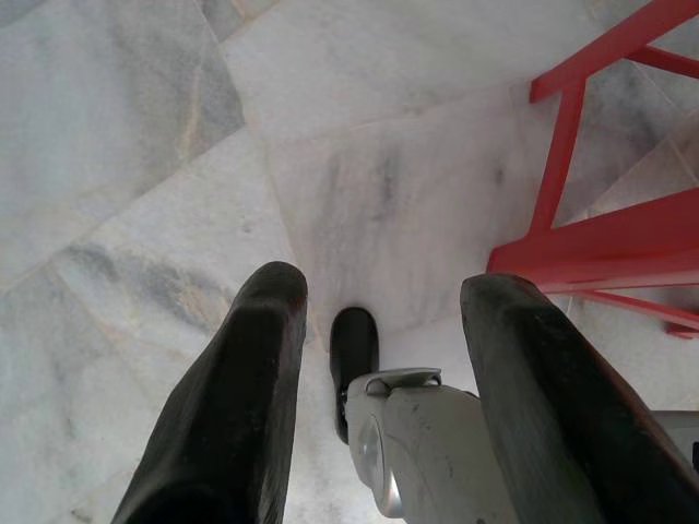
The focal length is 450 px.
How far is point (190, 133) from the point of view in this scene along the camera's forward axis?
655 millimetres

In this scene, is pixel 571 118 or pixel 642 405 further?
pixel 571 118

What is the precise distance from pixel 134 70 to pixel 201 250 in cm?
28.8

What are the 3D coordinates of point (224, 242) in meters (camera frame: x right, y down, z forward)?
(-0.190, -0.026, 0.651)

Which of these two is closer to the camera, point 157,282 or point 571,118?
point 571,118

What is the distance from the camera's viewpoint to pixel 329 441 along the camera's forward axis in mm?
644

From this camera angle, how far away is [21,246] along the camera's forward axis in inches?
25.47

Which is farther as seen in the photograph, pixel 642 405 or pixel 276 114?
pixel 276 114

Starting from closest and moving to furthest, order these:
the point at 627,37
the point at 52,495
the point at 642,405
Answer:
the point at 642,405
the point at 627,37
the point at 52,495

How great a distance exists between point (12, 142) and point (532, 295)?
80.2 centimetres

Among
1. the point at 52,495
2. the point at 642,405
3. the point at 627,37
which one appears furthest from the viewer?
the point at 52,495

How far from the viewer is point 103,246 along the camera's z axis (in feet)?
2.130

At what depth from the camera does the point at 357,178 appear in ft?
2.162

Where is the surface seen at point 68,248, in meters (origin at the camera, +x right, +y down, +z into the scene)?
(-0.420, -0.018, 0.648)

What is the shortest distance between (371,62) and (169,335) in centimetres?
50.4

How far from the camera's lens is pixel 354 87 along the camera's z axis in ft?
2.174

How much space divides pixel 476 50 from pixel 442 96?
0.089 metres

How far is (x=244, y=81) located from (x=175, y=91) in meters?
0.103

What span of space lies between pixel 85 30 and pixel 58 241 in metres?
0.319

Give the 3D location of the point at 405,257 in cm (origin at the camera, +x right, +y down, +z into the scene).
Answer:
(7.7, -0.5, 65.7)

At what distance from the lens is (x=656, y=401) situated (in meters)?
0.668

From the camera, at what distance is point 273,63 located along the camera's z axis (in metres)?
0.660

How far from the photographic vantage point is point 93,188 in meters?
0.651
